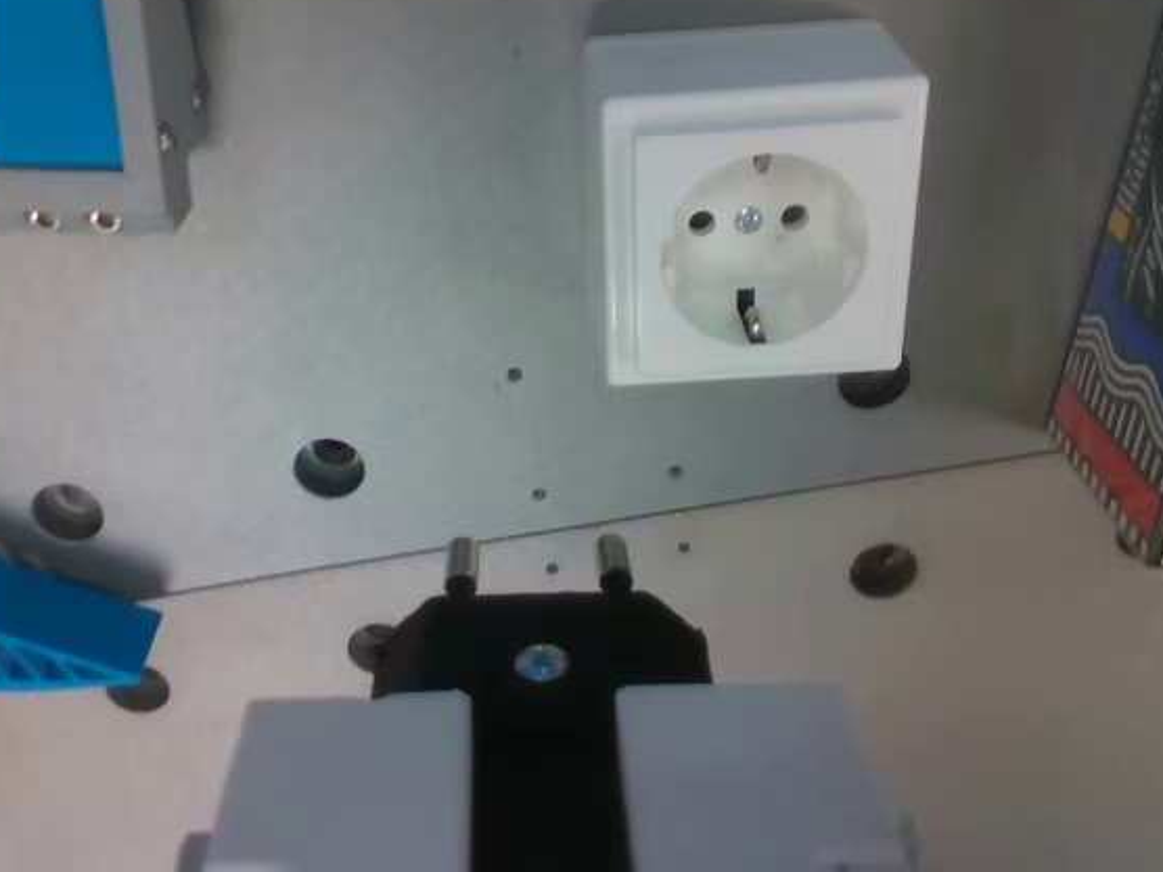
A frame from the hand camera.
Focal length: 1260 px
Which direction, left or right, would the white socket need to go to end up on the other side of the grey bracket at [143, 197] as seen by the camera? left
To put the white socket dead centre, is aiming the camera a bit more to the left the correct fix? no
